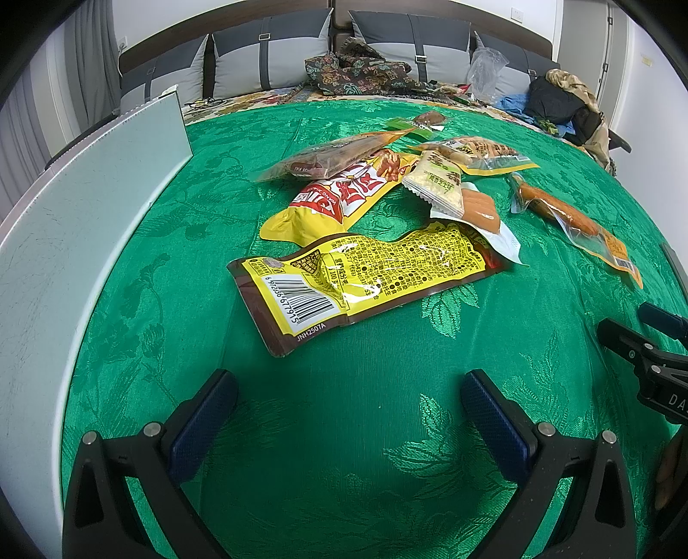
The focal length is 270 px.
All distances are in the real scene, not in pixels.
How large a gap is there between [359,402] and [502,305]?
3.81 inches

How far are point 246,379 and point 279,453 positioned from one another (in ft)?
0.124

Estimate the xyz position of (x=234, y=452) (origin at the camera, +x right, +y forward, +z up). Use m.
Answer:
(-0.049, 0.092, -0.067)

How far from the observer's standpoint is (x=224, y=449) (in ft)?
0.303

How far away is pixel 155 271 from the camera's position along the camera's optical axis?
0.153 m

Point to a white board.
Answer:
(78,224)

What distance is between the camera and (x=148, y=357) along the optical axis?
11.6 cm

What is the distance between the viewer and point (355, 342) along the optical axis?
0.124m

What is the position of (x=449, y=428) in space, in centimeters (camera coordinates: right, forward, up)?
(4.4, 9.8, -5.7)

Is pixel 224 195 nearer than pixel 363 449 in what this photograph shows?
No

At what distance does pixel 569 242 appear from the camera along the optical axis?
170 millimetres

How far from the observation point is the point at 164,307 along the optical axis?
0.446ft

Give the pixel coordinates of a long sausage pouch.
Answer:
(572,224)

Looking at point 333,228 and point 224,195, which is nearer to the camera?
point 333,228

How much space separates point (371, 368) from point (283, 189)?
162 mm

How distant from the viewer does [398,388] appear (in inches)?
4.34

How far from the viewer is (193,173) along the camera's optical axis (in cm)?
24.0

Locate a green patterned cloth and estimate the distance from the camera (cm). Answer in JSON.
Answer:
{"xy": [344, 430], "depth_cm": 10.0}

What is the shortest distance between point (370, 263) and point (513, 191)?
195 mm

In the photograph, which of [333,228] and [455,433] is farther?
[333,228]
